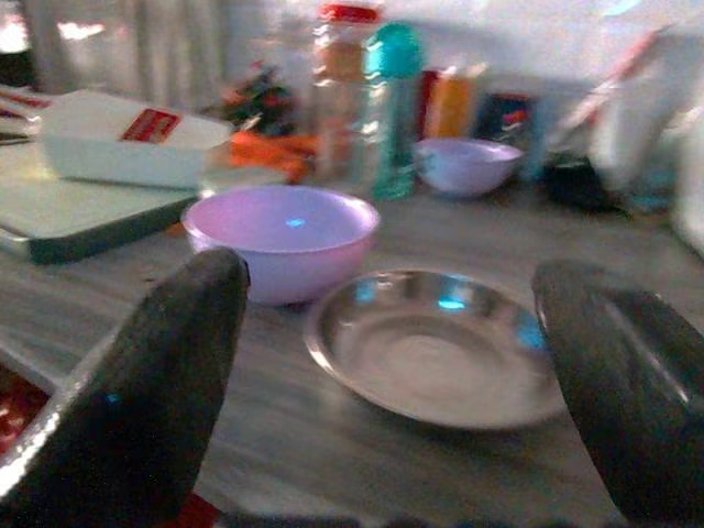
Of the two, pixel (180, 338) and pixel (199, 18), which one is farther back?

pixel (199, 18)

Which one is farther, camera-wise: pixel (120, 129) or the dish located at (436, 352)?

pixel (120, 129)

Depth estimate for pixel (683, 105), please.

about 57cm

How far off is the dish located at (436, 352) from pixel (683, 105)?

about 55cm

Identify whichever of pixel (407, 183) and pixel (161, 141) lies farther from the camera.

pixel (407, 183)

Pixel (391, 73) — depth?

about 51cm

